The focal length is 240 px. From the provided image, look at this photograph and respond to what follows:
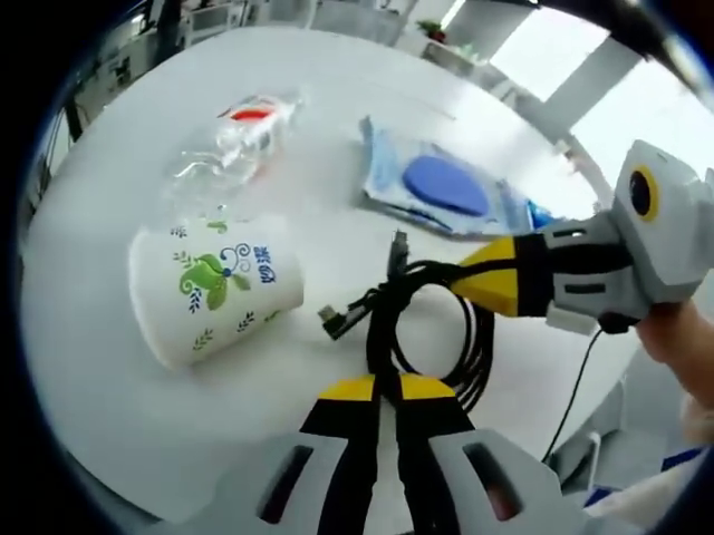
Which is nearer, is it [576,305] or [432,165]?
[576,305]

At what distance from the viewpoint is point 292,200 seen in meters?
0.17

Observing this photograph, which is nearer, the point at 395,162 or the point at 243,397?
the point at 243,397

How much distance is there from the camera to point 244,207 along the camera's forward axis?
0.15 meters

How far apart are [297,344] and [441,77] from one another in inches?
33.17

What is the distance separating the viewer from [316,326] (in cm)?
14.4

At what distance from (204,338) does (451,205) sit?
234 mm

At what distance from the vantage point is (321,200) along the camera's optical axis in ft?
0.60

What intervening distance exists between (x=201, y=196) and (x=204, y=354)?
0.13m

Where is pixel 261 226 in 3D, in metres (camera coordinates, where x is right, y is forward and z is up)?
(-0.055, 0.099, 0.022)

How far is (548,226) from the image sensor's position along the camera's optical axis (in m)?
0.13

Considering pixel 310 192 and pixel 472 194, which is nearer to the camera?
pixel 310 192

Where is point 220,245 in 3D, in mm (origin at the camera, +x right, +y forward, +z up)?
(-67, 83, 12)

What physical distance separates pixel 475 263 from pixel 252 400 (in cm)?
16.4

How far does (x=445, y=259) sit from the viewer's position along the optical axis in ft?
0.68

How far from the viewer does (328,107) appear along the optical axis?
0.24 meters

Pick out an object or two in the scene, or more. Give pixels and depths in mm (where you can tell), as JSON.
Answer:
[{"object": "paper cup", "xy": [218, 284], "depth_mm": 80}, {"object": "white round table", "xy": [100, 379]}, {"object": "blue-and-white packet", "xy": [446, 184], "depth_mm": 237}, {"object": "clear plastic bottle", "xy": [234, 139]}, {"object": "coiled black cable", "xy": [482, 334]}]

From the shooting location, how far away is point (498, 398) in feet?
0.56
